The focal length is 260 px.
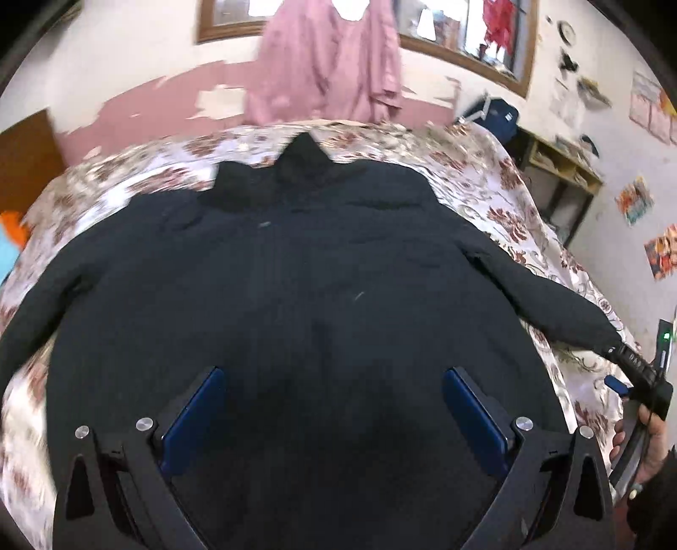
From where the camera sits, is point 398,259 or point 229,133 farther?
point 229,133

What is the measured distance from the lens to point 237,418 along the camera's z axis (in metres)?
0.167

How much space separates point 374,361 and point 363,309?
54 millimetres

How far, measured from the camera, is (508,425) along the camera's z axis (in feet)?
0.211

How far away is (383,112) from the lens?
951 millimetres

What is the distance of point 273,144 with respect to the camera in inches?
28.27

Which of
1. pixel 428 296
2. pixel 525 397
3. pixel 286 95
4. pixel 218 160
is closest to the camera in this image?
pixel 525 397

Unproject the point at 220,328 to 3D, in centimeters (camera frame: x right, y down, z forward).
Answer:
(-10.2, 3.0, 21.4)

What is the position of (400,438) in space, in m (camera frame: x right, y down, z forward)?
(0.045, 0.100, 0.158)

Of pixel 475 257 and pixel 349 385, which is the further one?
pixel 475 257

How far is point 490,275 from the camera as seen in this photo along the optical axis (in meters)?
0.277

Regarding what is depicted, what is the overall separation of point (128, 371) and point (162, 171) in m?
0.520

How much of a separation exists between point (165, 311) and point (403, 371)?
22.1 centimetres

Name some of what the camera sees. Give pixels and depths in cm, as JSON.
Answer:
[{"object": "black jacket", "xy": [296, 296], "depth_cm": 24.5}]

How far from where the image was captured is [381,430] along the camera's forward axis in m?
0.162

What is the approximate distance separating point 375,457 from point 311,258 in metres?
0.208

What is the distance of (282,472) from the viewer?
0.141 meters

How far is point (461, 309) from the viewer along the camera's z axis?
0.234 m
